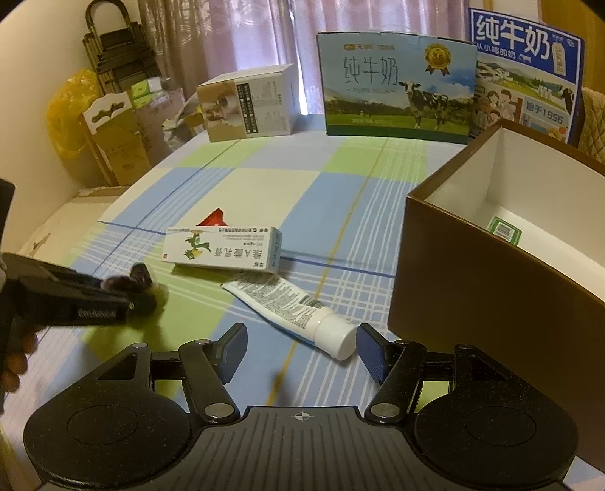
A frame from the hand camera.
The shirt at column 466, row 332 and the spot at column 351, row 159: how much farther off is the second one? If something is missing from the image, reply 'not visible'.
not visible
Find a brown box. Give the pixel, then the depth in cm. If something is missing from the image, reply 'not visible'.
column 461, row 287, 12.9 centimetres
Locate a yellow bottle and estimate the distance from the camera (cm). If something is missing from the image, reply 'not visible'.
not visible
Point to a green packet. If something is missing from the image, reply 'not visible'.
column 502, row 228
